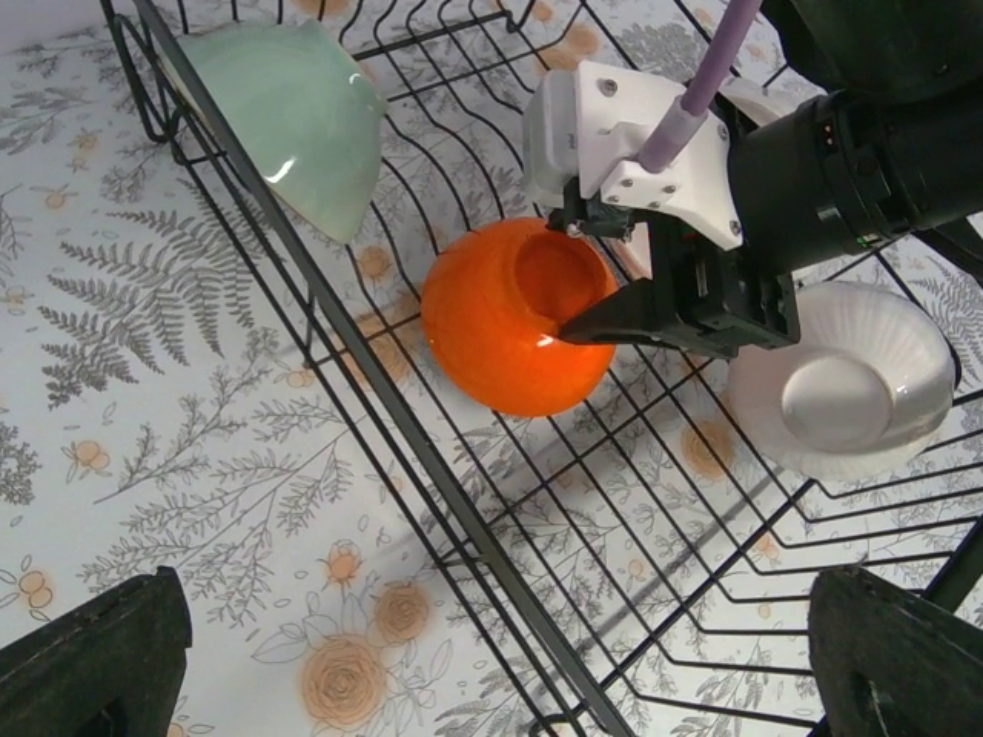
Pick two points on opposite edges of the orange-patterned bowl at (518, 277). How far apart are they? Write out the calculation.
True size ~ 10.1 cm
Edge pixels: (513, 413), (522, 218)
Size in the image = sqrt((522 - 513)**2 + (413 - 218)**2) = 195 px
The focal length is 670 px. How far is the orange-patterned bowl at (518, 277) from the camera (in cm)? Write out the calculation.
Distance from the camera = focal length * true size / size in the image = 670 * 10.1 / 195 = 34.7 cm
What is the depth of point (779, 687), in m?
0.387
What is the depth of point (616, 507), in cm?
39.4
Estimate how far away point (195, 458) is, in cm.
33.1
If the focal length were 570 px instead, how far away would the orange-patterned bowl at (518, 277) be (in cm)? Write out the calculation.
Distance from the camera = focal length * true size / size in the image = 570 * 10.1 / 195 = 29.5 cm
